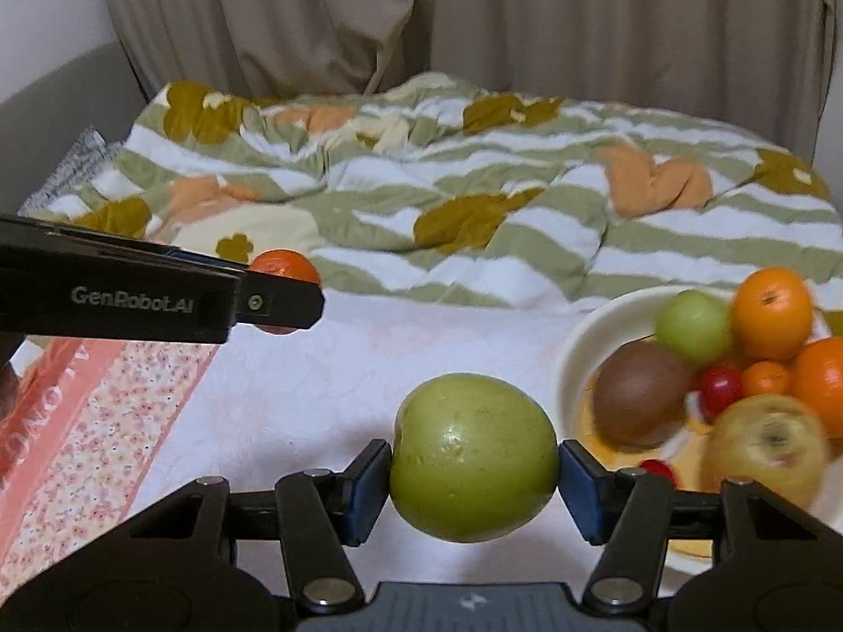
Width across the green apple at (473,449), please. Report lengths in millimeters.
Close to 44 mm.
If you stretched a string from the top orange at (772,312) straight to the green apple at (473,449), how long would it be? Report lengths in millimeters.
Close to 230 mm.
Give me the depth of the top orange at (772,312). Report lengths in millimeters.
The camera is 255 mm from the top orange at (772,312).
